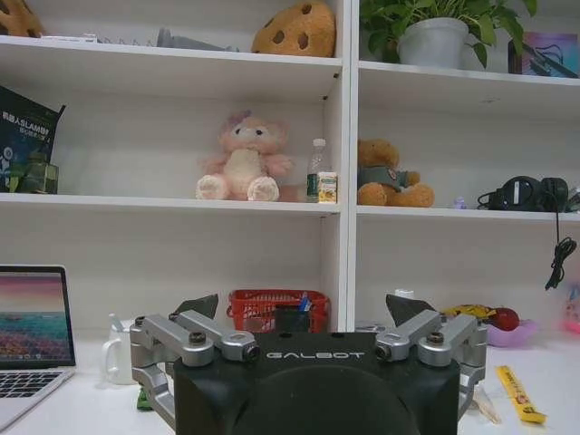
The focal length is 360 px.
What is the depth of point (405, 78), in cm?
88.0
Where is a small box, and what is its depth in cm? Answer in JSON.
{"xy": [327, 178], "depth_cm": 84.7}
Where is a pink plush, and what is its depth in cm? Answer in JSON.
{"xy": [242, 174], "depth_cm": 89.2}
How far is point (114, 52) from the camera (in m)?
0.78
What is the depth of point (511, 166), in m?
1.11
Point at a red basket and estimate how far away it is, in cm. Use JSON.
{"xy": [252, 307], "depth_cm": 84.4}
